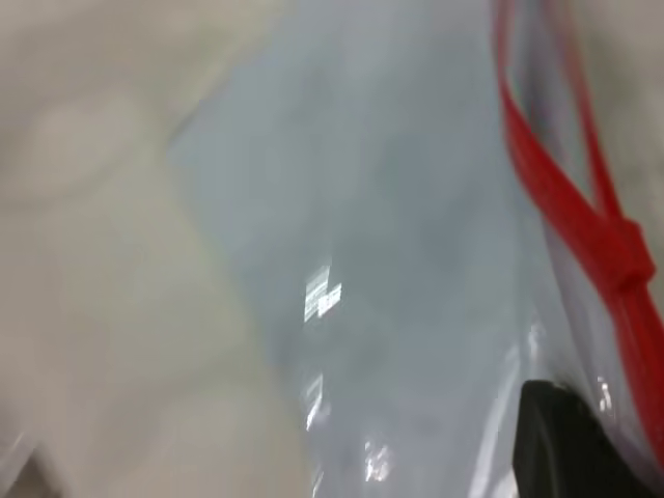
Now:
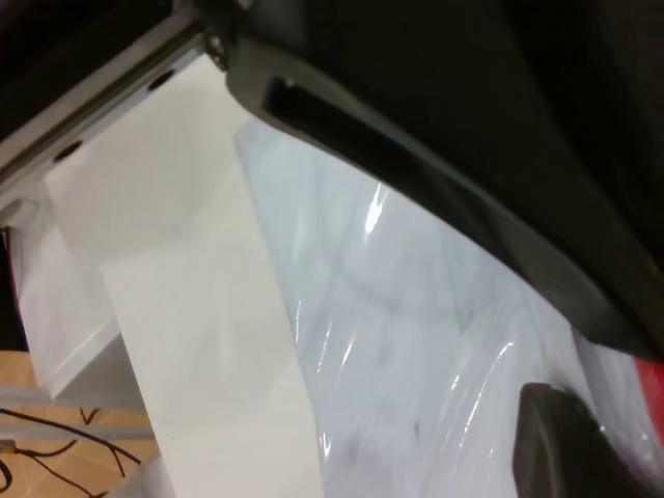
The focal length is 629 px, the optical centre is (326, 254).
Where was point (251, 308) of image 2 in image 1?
[131, 350]
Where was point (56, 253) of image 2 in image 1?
out of view
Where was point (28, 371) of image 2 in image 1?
out of view
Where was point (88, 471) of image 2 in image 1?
out of view
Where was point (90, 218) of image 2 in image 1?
out of view
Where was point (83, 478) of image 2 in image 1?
out of view
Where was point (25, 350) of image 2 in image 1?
out of view
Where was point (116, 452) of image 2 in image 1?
out of view
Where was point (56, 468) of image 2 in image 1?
out of view
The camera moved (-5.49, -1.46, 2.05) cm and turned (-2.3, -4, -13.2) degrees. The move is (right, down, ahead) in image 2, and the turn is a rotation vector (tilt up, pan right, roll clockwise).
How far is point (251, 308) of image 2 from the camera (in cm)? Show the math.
In image 1: (131, 350)
Lens distortion: small
Corrected for the turn = (131, 350) rotated by (2.3, 4, 13.2) degrees = (165, 282)
Shift in x = 165 − 251 = -86 px
Pixels from centre = 165 − 326 = -161 px
Depth = (focal length × move right − pixels from centre × move ahead) ÷ shift = (629 × (-5.49) − (-161) × 2.05) ÷ (-86) = (-3453.21 − (-330.05)) ÷ (-86) = -3123.16 ÷ (-86) = 36.3 cm
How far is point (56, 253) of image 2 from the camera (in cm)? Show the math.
In image 1: out of view, so can't triangulate
Depth by eye ≈ 112.3 cm
